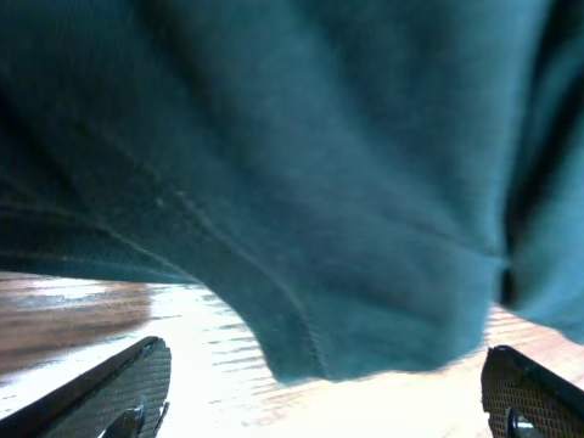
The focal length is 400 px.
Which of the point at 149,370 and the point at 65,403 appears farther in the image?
the point at 149,370

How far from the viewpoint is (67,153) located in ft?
0.263

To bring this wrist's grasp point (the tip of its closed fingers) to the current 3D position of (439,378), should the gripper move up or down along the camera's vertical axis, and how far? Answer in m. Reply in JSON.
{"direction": "down", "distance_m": 0.040}

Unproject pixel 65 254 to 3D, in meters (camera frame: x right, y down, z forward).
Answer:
(-0.050, 0.008, 0.092)

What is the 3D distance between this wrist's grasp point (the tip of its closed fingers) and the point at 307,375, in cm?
1.8

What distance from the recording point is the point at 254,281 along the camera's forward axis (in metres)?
0.094

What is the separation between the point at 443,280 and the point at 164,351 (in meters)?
0.072

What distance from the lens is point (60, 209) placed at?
0.284 ft

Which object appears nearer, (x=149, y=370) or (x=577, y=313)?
(x=149, y=370)

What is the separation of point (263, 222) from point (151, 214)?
0.076 ft

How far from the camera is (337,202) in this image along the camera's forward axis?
90 mm

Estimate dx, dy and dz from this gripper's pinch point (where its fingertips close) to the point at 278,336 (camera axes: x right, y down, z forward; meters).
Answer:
(-0.012, -0.003, 0.009)

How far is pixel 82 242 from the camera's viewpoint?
9.1 centimetres

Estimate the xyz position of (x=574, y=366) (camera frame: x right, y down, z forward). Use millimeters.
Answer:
(187, 98, 242)

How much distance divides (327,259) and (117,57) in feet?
0.195

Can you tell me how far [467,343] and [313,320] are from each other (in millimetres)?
47

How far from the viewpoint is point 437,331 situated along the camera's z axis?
0.350ft

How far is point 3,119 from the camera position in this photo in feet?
0.253

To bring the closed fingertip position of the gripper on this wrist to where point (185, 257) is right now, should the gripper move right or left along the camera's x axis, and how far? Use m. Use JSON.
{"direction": "left", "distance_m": 0.032}

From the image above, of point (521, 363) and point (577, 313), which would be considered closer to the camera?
point (521, 363)

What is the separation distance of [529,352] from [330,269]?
0.180m

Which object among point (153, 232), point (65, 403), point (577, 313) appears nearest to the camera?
point (65, 403)

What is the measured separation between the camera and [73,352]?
0.104 metres

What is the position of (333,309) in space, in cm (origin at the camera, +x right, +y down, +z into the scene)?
(1.1, 2.3, 9.9)

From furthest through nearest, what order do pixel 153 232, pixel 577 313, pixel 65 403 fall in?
pixel 577 313
pixel 153 232
pixel 65 403

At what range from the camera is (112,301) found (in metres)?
0.105
